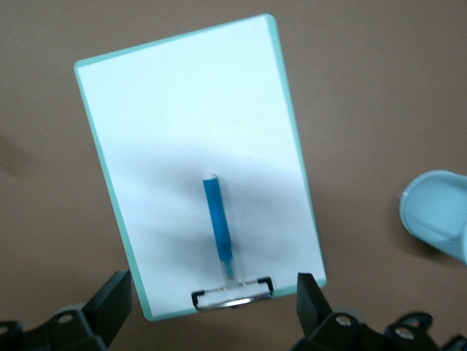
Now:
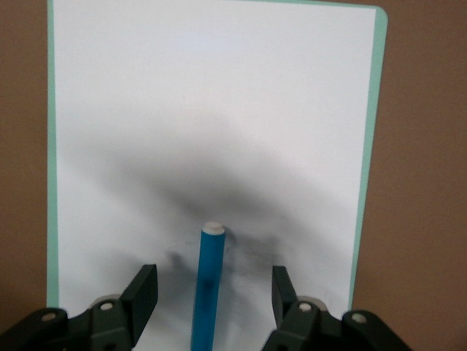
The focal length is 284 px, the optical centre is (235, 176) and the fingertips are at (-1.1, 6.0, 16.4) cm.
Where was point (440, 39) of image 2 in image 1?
[311, 19]
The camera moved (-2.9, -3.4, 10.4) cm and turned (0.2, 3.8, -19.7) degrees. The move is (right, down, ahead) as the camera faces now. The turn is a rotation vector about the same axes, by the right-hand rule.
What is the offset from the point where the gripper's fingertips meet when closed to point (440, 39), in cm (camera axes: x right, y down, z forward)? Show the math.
In image 1: (311, 19)
Lens distortion: small
With the camera's turn undone = (311, 19) rotated by (-0.2, -3.8, 19.7) degrees = (338, 54)
Shift in x = 338 - 440 = -102 px
Pixels from centre = 338 - 235 = 103 px
Depth = (focal length * move right - pixels from centre * move ahead) / shift = (284 * (-2.9) - 103 * 10.4) / (-102) = (-823.6 - 1071.2) / (-102) = -1894.8 / (-102) = 18.6 cm
Right of the camera ~ 13.7 cm
Down from the camera ~ -9.0 cm
From the fingertips = (right, down, depth) - fingertips = (13.7, -9.0, 18.6) - (-1.1, 6.0, 16.4) = (14.8, -15.0, 2.2) cm
Between the fingers? no
